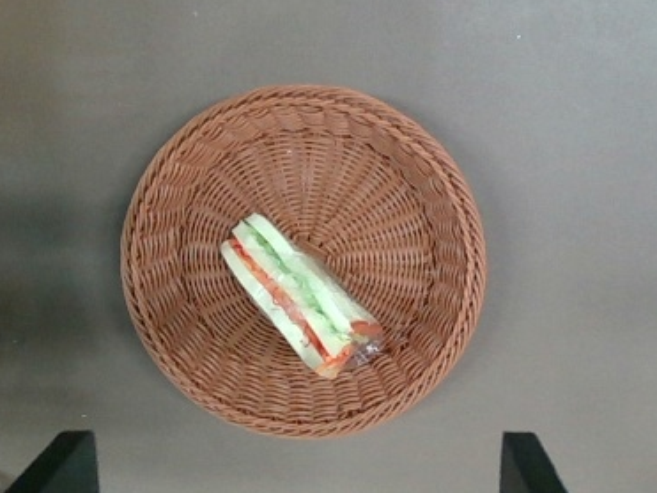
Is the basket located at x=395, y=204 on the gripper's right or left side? right
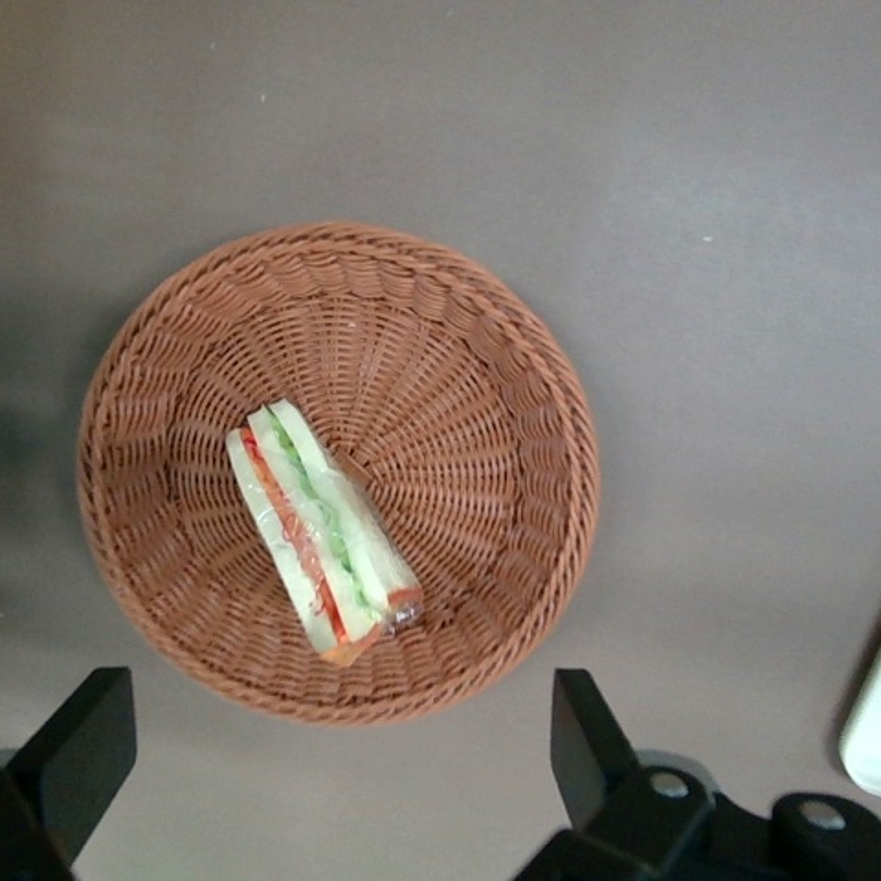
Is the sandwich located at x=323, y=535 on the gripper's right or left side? left
